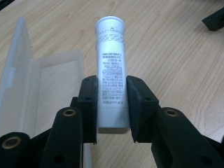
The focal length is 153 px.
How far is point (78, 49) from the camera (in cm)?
24.3
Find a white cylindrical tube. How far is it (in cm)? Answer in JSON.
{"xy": [111, 75], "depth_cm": 10.1}
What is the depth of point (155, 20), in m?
0.24
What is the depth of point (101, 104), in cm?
9.3
